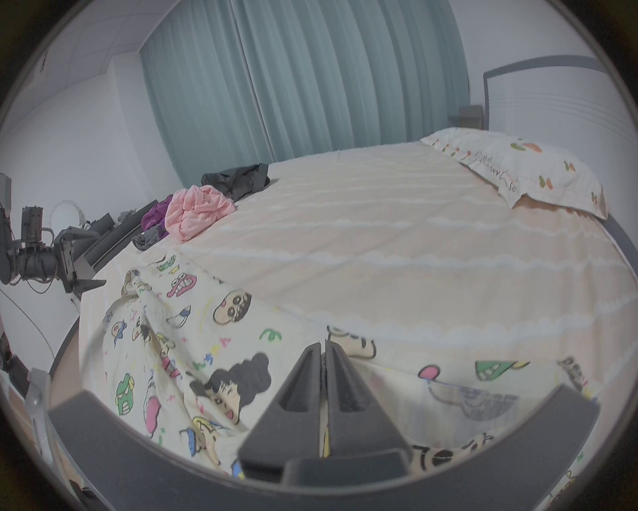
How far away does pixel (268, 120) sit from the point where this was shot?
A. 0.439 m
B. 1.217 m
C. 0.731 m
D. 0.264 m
B.
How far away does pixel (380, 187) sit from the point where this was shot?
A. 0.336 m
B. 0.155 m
A.
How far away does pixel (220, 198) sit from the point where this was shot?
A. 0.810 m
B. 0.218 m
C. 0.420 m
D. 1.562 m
C.
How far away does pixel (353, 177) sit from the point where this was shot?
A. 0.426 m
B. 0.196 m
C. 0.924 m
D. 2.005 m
A.
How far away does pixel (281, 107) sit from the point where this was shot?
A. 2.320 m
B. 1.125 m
B.
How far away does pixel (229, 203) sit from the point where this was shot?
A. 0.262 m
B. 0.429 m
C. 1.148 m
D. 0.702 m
B.
